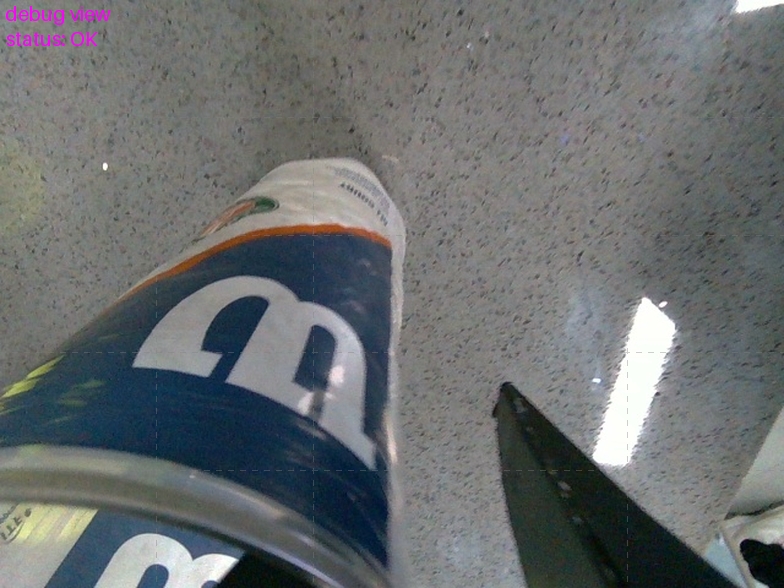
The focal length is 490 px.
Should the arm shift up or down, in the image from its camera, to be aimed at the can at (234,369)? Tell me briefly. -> In the picture, up.
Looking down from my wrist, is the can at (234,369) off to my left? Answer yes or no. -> Yes
